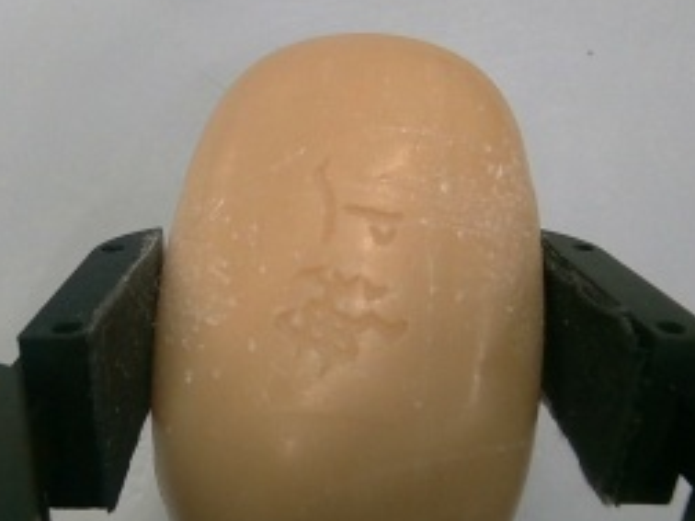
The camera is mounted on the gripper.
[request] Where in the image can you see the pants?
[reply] I can't spot any pants.
